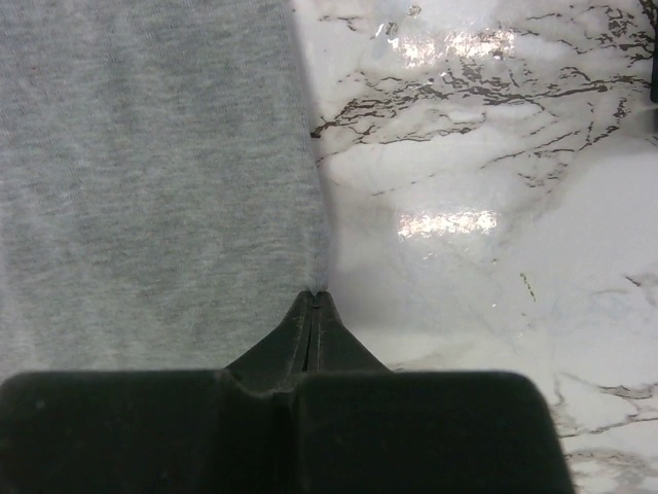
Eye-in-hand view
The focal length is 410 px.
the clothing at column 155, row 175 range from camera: 14 cm
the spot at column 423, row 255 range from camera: 14 cm
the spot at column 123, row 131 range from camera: 13 cm
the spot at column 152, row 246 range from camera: 14 cm
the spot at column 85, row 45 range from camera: 12 cm
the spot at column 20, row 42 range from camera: 12 cm
